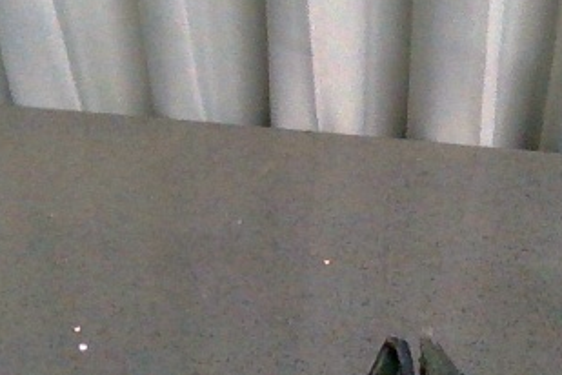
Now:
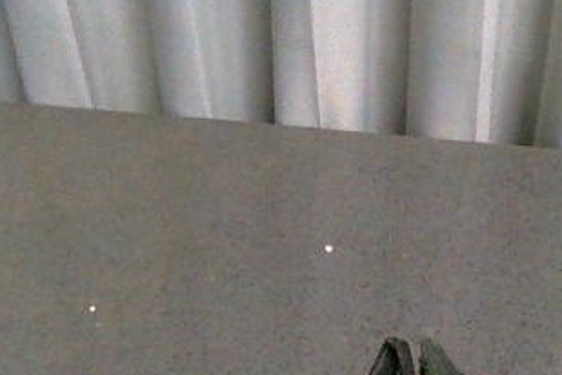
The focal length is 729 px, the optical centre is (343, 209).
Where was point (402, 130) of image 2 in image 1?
[403, 133]
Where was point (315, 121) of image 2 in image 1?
[312, 124]
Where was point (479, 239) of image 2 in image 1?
[484, 251]
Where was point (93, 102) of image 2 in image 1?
[82, 105]
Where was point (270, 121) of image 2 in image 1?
[265, 124]
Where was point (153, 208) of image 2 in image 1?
[144, 218]
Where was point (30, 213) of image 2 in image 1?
[14, 225]
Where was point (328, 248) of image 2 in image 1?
[326, 261]
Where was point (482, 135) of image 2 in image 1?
[486, 139]
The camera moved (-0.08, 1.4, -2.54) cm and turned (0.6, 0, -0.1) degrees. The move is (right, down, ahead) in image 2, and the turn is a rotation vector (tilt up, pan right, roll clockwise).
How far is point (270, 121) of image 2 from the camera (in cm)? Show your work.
Same point in image 1: (265, 124)
Lens distortion: small
Without the rotation = (265, 124) rotated by (-0.6, 0, 0.1) degrees = (265, 132)
Disparity in y = 132 - 121 = 11 px
Pixels from centre = 132 - 209 = -77 px
Depth = (focal length * move down - pixels from centre * move ahead) / disparity = (729 * 1.4 - (-77) * (-2.54)) / 11 = (1020.6 - 195.58) / 11 = 825.02 / 11 = 75.0 cm
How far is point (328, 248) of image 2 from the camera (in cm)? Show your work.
Same point in image 1: (326, 261)
Lens distortion: small
Without the rotation = (326, 261) rotated by (-0.6, 0, 0.1) degrees = (326, 269)
Disparity in y = 269 - 248 = 21 px
Pixels from centre = 269 - 209 = 60 px
Depth = (focal length * move down - pixels from centre * move ahead) / disparity = (729 * 1.4 - 60 * (-2.54)) / 21 = (1020.6 - (-152.4)) / 21 = 1173 / 21 = 55.9 cm
